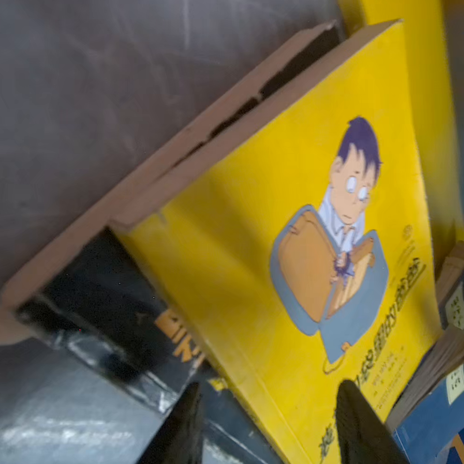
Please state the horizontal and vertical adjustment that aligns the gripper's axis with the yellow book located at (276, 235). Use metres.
0.002 m to the right, 0.035 m up.
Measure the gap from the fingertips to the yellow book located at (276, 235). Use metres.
Roughly 0.048 m.
